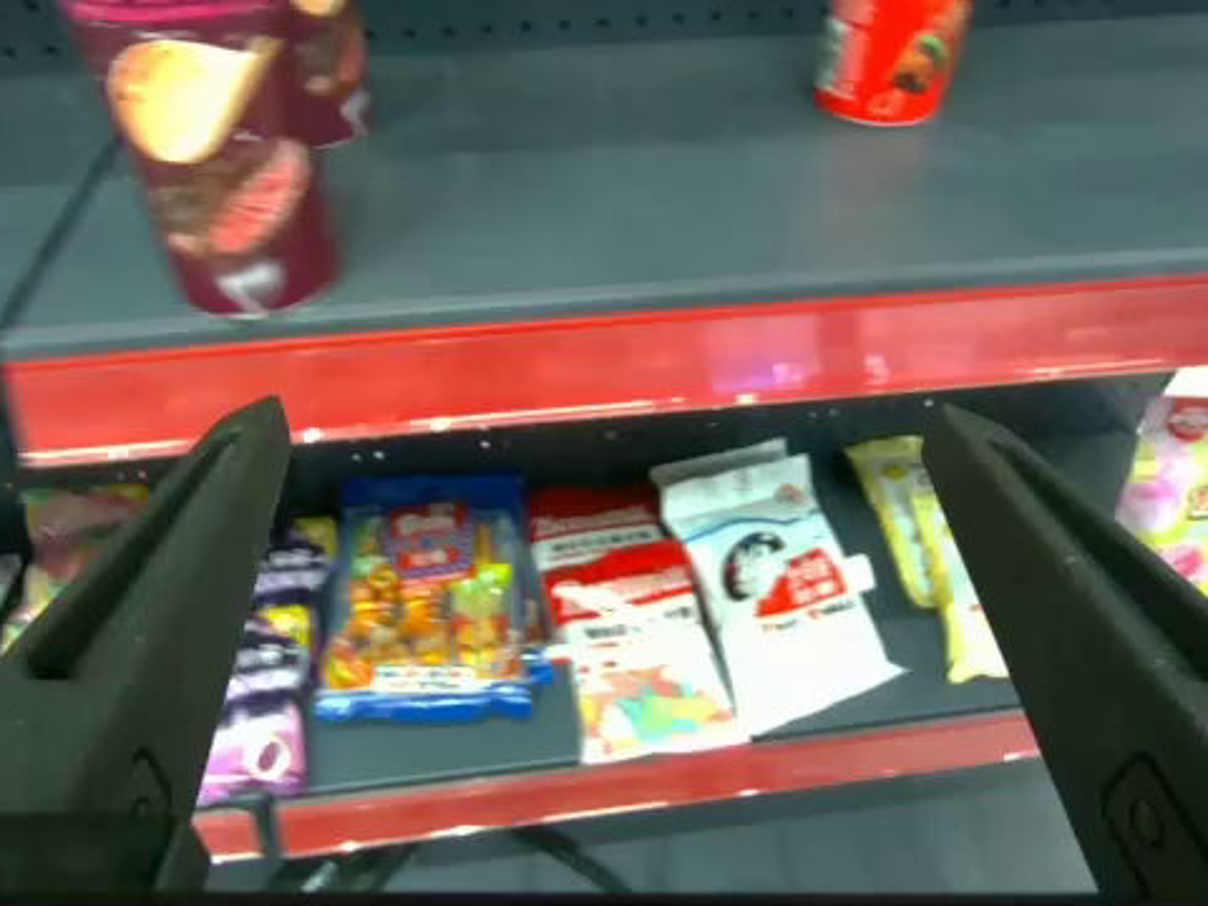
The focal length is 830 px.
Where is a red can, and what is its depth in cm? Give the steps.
Position in the image: (894, 39)
Endpoints: (824, 62), (955, 62)
Size in the image = 955 - 824 = 131 px
Actual size ≈ 6.5 cm
Distance = focal length · actual size / size in the image = 830 · 6.5 / 131 = 41.2 cm
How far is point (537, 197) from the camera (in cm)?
38.5
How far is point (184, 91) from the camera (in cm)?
25.7
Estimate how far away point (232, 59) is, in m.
0.256
